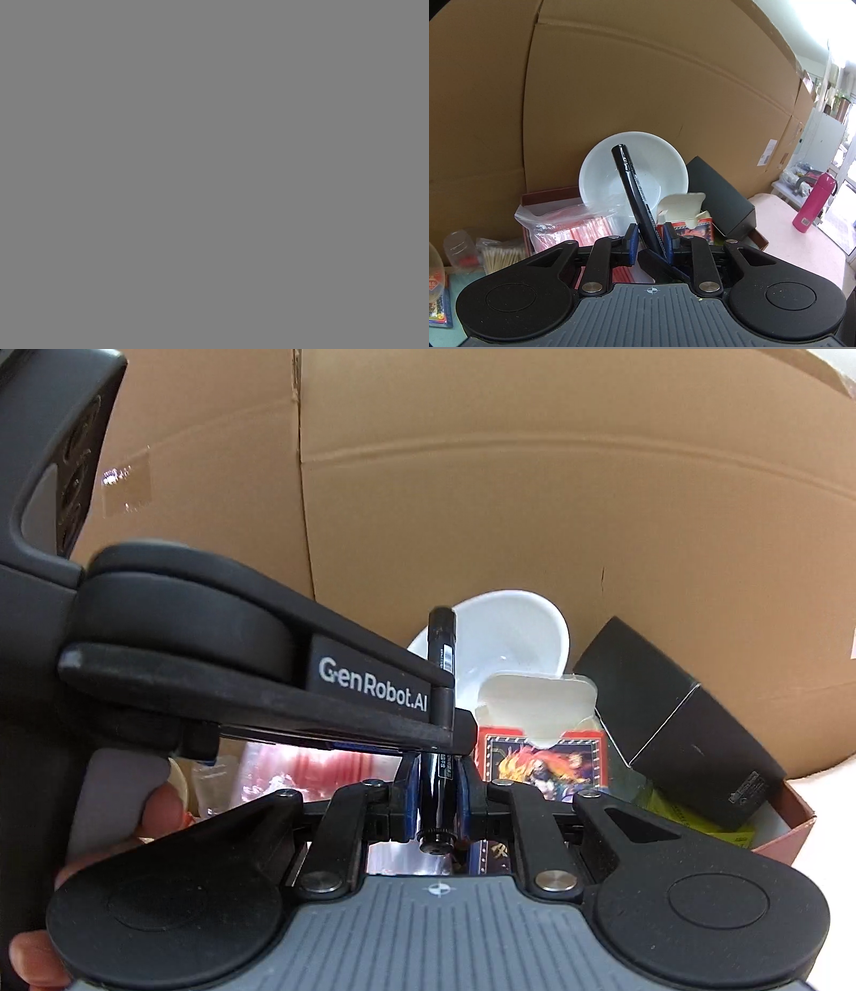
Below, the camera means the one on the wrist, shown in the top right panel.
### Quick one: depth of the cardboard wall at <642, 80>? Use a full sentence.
The range from the camera to the cardboard wall at <642, 80> is 20.8 centimetres.

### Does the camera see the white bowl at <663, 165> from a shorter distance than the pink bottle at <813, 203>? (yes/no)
Yes.

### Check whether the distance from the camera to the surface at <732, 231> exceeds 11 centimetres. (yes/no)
Yes.

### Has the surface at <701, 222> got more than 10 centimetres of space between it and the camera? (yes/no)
Yes.

